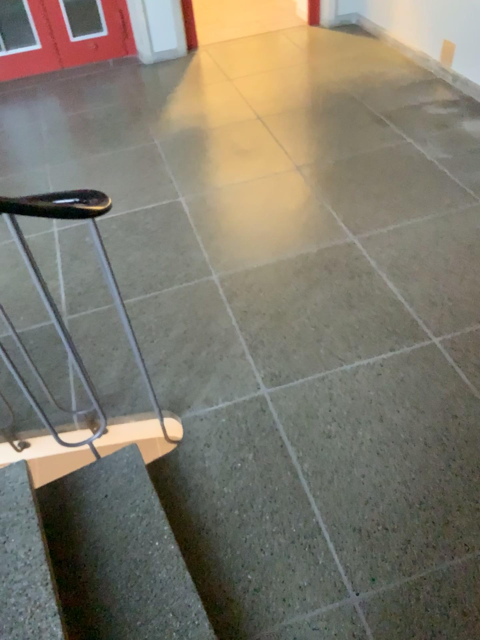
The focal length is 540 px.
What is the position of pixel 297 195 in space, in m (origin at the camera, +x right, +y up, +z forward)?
(0.31, 0.62, 2.81)

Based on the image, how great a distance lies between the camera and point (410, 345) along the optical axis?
79.6 inches

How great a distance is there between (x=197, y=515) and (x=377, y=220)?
1637 millimetres

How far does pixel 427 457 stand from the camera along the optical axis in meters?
1.69

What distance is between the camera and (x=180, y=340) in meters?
2.16

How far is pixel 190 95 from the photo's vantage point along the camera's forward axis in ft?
12.7

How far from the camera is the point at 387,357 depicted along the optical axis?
1.99 m

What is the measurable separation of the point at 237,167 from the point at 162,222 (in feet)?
2.06

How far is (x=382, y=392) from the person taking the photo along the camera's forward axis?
6.18ft

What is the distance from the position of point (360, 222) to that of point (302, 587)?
1689 millimetres

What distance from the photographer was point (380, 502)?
63.0 inches

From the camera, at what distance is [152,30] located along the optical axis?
166 inches

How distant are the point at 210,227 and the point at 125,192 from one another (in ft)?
2.04

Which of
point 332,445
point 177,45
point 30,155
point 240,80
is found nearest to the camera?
point 332,445

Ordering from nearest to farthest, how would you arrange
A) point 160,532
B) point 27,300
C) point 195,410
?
point 160,532
point 195,410
point 27,300

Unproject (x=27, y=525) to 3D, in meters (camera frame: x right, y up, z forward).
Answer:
(-0.53, -0.53, 1.34)

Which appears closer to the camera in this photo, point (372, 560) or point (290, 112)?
point (372, 560)

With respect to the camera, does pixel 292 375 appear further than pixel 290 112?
No

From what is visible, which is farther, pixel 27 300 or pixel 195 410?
pixel 27 300

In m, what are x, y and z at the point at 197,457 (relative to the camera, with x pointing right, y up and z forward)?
(-0.14, -0.48, 1.77)

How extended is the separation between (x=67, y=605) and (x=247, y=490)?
0.59 meters

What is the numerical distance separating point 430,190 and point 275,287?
3.43ft

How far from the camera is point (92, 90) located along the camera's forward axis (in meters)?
4.08
